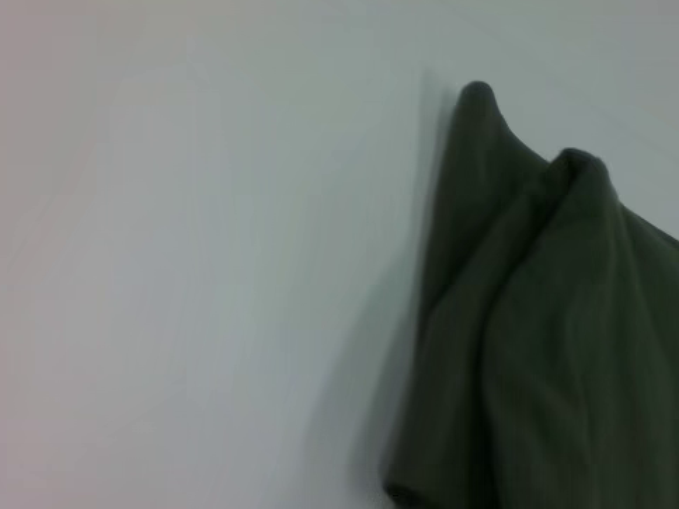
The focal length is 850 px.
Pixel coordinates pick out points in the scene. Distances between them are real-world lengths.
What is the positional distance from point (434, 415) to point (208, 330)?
63mm

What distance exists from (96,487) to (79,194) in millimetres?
72

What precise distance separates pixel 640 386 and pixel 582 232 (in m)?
0.054

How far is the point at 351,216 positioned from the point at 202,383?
7.7 cm

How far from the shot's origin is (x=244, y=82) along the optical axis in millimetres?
261

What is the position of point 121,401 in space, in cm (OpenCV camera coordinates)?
(-4.9, 3.3, 19.3)

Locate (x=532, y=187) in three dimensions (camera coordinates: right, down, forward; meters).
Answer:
(0.064, -0.022, 0.284)

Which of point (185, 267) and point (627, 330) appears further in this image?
point (627, 330)

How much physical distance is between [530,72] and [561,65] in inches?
0.96

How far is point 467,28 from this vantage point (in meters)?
0.343

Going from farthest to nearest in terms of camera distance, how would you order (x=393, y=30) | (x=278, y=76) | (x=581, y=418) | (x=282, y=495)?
(x=393, y=30) → (x=278, y=76) → (x=581, y=418) → (x=282, y=495)

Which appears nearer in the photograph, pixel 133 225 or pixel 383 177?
pixel 133 225

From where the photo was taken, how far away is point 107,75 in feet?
0.766

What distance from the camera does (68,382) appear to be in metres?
0.189

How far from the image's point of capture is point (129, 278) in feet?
0.684

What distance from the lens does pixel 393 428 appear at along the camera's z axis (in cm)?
23.2

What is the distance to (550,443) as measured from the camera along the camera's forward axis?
22.5 cm

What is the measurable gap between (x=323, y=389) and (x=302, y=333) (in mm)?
16

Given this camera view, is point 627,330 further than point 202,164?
Yes

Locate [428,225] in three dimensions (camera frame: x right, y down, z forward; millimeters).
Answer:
(29, -10, 277)

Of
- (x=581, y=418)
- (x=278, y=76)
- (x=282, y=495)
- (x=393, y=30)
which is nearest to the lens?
(x=282, y=495)

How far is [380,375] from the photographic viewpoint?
0.238 m

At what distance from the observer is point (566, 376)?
235 mm
